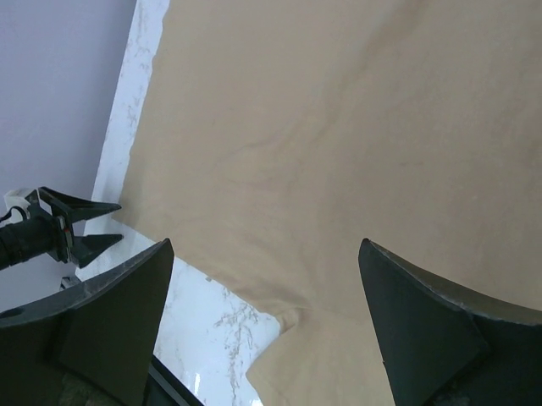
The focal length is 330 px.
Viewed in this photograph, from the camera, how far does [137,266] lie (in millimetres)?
112

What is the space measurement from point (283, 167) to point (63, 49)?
0.577 m

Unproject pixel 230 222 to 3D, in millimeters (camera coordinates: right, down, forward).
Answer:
(-46, 23, 395)

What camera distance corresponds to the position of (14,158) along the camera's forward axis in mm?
624

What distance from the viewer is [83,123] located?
2.280ft

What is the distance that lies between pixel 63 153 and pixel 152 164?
27.9cm

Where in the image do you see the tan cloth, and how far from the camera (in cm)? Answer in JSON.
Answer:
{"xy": [339, 127], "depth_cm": 31.4}

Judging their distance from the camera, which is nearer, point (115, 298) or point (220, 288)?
point (115, 298)

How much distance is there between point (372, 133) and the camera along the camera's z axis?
29.1cm

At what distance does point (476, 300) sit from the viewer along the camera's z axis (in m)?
0.082

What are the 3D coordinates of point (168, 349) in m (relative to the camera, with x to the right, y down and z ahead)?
(-0.136, 0.196, 0.442)

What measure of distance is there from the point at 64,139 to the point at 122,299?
2.323 feet

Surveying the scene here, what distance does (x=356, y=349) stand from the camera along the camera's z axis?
274mm

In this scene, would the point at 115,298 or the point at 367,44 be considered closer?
the point at 115,298

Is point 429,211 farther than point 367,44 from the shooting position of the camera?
No

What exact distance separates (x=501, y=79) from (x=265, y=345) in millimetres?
306

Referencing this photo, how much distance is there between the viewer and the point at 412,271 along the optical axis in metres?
0.106

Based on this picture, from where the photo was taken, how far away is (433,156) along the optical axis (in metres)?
0.255
